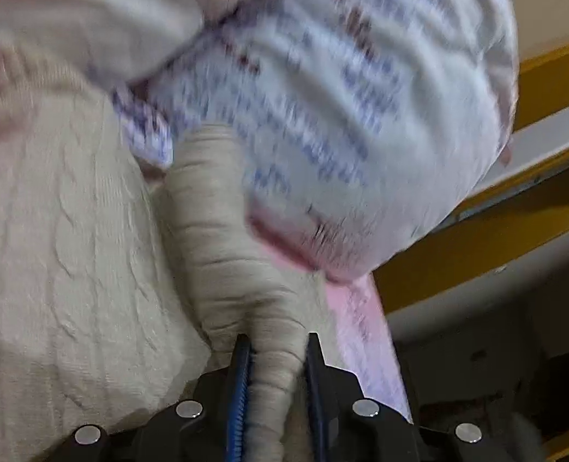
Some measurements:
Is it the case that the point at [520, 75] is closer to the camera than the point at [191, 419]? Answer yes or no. no
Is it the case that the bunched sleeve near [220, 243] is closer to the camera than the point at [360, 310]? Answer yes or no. yes
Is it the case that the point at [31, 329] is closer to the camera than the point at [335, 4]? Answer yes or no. yes
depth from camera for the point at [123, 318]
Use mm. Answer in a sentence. The depth is 101 mm.
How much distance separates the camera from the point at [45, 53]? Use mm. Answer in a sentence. The point at [45, 53] sits about 111 mm away.
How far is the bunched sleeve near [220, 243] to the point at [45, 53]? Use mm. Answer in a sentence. It comes to 125 mm.
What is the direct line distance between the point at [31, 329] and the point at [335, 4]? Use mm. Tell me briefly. Close to 245 mm.
